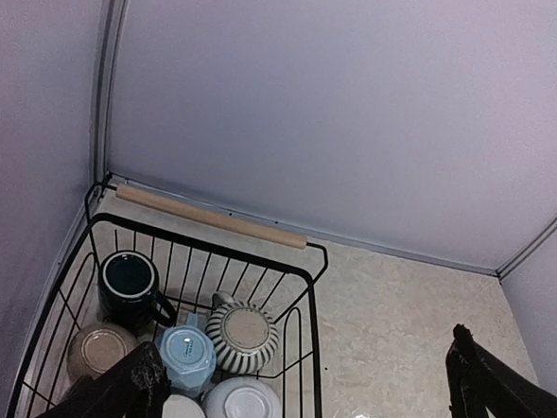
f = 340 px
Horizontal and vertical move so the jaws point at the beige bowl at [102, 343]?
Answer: Left by 9.2 inches, down by 8.4 inches
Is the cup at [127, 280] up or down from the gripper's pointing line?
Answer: Down
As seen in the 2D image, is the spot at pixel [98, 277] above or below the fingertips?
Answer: Above
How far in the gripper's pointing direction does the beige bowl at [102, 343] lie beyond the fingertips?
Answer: 6.0 inches
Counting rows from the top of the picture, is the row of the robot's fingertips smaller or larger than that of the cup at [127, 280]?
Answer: Larger
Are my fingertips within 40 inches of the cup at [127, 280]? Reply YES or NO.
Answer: YES
